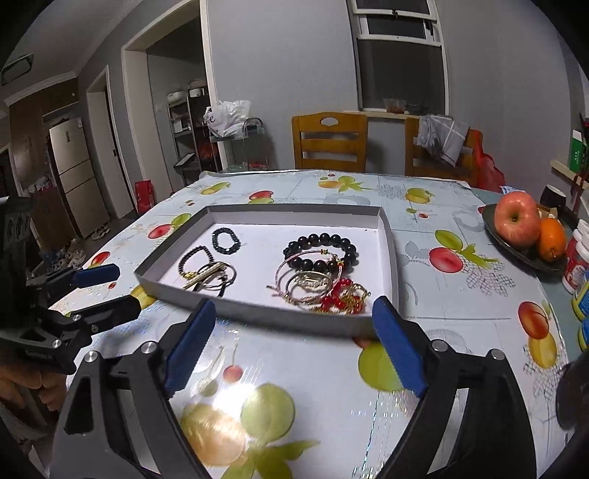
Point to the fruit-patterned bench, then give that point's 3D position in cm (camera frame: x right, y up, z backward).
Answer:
(331, 393), at (3.0, -11.5, -14.3)

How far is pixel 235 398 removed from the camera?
14.4 centimetres

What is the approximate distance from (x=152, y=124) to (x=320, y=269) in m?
2.586

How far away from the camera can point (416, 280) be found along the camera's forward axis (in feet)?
0.751

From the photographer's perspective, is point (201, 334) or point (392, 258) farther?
point (392, 258)

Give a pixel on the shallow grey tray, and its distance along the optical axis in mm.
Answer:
(258, 313), 190 mm

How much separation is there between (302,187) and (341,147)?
0.727 m

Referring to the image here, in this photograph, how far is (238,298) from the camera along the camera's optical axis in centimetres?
23.7

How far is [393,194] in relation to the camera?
43.0cm

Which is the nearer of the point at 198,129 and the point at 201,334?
the point at 201,334

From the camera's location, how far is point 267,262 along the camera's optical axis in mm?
285

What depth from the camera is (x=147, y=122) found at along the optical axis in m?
1.789

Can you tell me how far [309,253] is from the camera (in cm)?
29.1

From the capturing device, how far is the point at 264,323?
19.9cm

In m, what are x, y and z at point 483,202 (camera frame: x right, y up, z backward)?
(0.432, 0.089, -0.371)

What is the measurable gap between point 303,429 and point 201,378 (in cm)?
9.5

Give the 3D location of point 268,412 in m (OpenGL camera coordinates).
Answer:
(-0.018, -0.128, -0.133)

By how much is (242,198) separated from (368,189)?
27.4 centimetres

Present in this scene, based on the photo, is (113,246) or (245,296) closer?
(245,296)
